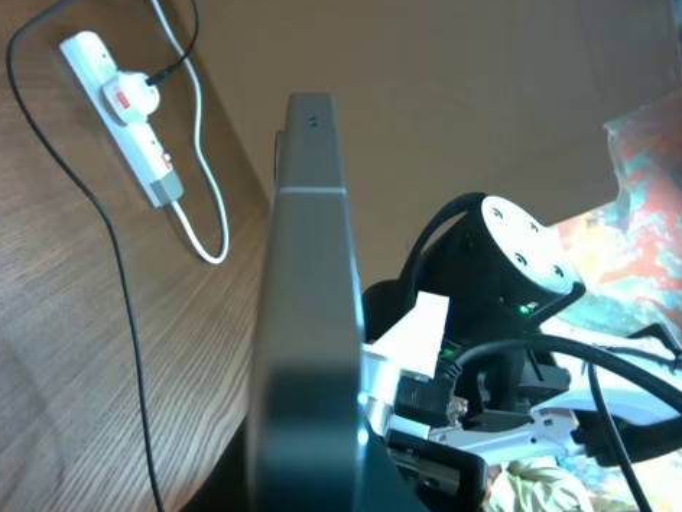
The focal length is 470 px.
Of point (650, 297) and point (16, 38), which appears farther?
point (650, 297)

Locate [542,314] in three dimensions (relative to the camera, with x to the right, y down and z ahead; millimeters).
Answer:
(90, 26, 217)

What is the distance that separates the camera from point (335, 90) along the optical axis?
872 millimetres

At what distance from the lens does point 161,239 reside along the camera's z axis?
53.6 centimetres

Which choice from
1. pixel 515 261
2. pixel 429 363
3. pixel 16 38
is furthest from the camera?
pixel 16 38

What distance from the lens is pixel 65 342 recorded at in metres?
0.353

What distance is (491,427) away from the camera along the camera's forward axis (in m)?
0.284

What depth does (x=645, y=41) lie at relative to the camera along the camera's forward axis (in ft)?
2.713

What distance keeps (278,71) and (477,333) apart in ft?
2.507

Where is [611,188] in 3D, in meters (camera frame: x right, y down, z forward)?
(0.516, -0.129, 0.932)

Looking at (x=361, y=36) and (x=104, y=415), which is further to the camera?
(x=361, y=36)

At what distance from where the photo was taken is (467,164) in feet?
3.020

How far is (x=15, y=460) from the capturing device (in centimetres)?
28.3

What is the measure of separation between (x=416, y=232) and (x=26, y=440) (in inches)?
31.48

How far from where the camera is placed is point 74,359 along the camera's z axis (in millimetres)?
356

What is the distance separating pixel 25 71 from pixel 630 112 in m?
0.937

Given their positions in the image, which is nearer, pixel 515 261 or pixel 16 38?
pixel 515 261

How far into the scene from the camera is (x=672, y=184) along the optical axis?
2.390m

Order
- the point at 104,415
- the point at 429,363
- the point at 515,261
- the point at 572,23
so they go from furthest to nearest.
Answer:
1. the point at 572,23
2. the point at 104,415
3. the point at 515,261
4. the point at 429,363

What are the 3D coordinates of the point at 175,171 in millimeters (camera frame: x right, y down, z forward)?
(-227, -116, 625)

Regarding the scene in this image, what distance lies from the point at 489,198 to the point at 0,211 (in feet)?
1.134

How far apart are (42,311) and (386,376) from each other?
315 mm

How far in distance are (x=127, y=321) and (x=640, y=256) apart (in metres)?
2.700
